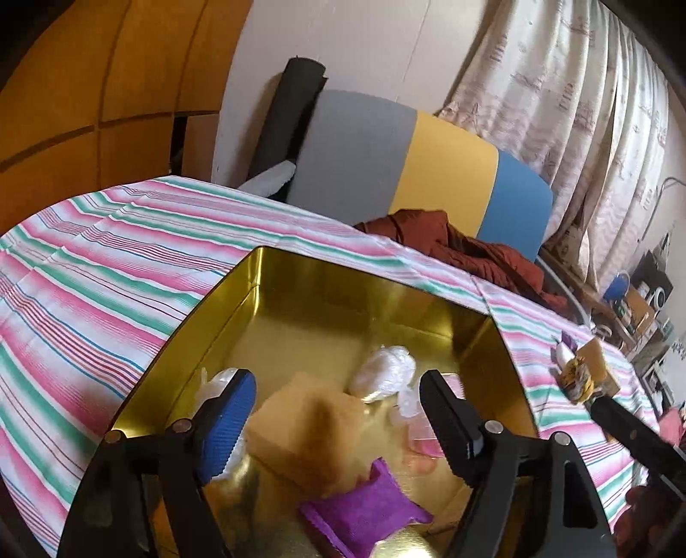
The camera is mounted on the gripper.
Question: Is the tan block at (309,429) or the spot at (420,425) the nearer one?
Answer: the tan block at (309,429)

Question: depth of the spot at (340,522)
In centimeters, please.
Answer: 10.0 centimeters

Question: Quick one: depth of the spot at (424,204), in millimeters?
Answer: 901 millimeters

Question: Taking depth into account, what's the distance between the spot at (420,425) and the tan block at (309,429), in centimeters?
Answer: 8.6 centimeters

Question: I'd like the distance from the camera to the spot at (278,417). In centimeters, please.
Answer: 13.7 centimeters

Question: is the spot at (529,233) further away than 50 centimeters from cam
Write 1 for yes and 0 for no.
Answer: 1

